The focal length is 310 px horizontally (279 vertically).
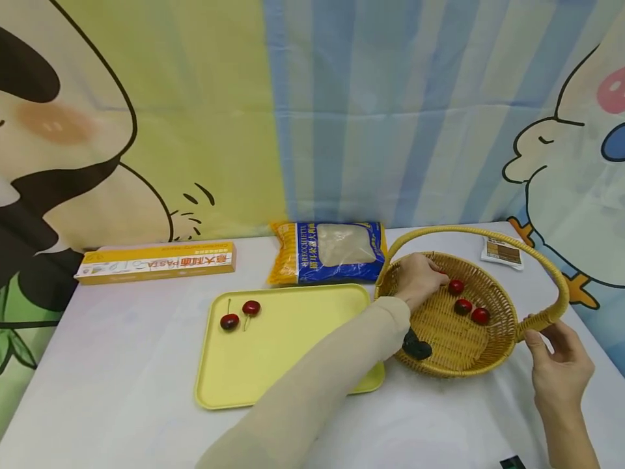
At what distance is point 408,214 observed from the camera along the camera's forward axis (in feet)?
2.368

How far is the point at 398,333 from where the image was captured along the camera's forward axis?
1.327 feet

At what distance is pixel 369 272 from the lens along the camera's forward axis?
0.620m

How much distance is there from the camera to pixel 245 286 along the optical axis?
623 millimetres

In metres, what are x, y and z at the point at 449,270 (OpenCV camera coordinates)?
(0.278, 0.081, 0.592)

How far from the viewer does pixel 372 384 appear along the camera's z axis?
1.555 ft

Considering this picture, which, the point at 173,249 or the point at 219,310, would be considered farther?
the point at 173,249

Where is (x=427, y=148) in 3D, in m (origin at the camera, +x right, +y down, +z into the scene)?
(0.227, -0.189, 0.583)

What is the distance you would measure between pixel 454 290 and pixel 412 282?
0.628 ft

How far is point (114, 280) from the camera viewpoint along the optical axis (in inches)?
24.82

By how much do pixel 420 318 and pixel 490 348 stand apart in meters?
0.132

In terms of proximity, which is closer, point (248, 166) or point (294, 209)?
point (248, 166)

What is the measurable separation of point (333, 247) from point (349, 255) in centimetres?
4.0

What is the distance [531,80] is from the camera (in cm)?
50.0

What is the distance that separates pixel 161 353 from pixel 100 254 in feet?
0.887

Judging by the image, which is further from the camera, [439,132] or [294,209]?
[294,209]

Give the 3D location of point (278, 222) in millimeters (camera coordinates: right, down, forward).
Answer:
(-78, -30, 717)

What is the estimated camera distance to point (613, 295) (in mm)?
552

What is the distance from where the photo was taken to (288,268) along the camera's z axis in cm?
61.3

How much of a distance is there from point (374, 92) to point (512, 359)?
0.584 metres

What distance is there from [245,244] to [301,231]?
0.143 m
